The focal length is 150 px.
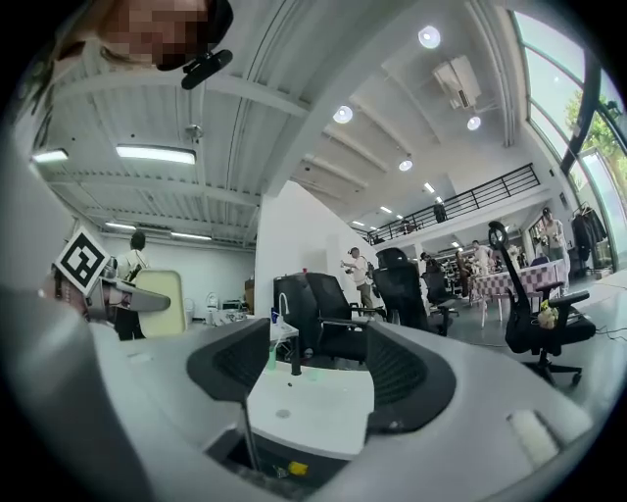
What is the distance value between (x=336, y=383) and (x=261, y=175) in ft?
8.372

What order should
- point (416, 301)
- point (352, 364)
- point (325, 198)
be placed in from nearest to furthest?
1. point (416, 301)
2. point (352, 364)
3. point (325, 198)

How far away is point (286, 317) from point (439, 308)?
158.1 centimetres

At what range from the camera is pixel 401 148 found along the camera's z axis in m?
4.667

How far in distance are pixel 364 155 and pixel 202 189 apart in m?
5.432

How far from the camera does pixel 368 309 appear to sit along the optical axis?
1.210 meters

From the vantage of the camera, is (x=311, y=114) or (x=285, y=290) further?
(x=285, y=290)

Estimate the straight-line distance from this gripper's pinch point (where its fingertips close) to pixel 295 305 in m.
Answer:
1.687

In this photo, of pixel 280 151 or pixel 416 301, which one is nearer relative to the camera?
pixel 416 301

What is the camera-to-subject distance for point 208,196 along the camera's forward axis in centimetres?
219.6

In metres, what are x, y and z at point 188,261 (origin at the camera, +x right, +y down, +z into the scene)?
(-4.034, 0.421, 3.826)

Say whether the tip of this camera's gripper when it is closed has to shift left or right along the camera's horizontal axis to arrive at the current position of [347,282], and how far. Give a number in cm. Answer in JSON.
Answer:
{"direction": "right", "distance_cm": 66.1}

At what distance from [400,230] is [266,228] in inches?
232.24

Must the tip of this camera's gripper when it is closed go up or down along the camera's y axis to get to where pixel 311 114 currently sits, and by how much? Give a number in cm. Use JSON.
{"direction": "up", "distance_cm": 126.1}

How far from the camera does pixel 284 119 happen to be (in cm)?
128.8

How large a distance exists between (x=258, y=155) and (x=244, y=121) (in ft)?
1.727

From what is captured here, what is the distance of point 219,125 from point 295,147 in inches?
36.29

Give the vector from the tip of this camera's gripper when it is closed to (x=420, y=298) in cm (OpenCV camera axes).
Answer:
(77.1, 31.5, 80.5)

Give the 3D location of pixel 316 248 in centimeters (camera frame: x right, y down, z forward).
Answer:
(2.8, 1.1, 337.0)

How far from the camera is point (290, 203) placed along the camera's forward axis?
3.130 m

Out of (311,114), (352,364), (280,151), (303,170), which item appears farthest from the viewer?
(303,170)

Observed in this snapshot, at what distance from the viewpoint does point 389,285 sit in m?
1.110

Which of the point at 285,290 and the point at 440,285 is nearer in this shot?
the point at 285,290

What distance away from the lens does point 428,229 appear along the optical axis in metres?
4.532

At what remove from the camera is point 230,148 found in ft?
5.051

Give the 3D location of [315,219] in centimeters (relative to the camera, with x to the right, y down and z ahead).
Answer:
(0.6, -73.2, 368.1)

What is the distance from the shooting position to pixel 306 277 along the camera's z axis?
3.498ft
